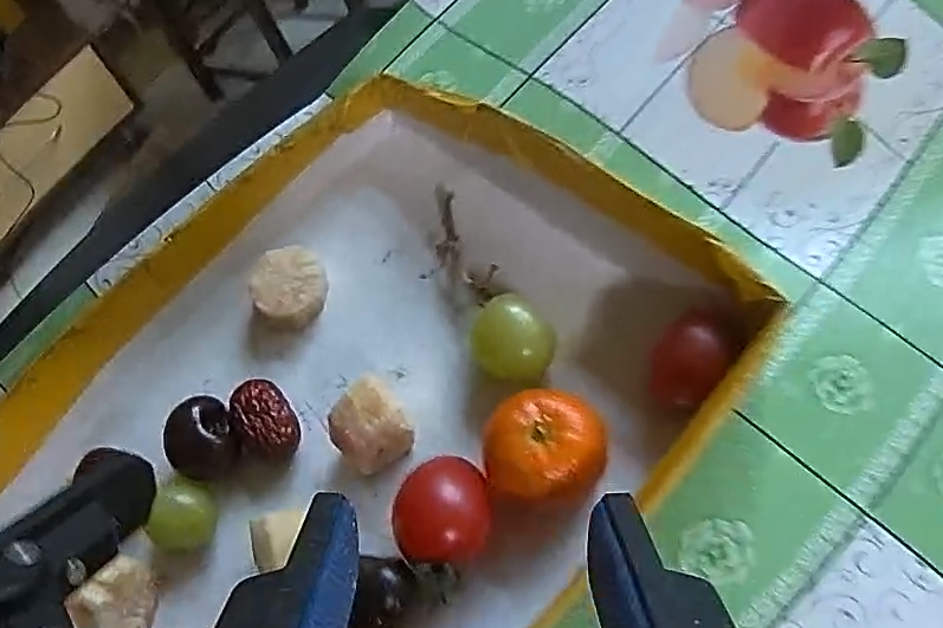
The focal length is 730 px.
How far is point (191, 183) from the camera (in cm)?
33.7
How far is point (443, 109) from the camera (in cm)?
25.7
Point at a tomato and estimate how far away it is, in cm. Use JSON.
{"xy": [438, 518], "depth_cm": 19.4}
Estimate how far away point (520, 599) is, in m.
0.20
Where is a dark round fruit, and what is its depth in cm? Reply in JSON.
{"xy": [201, 439], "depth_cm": 22.9}
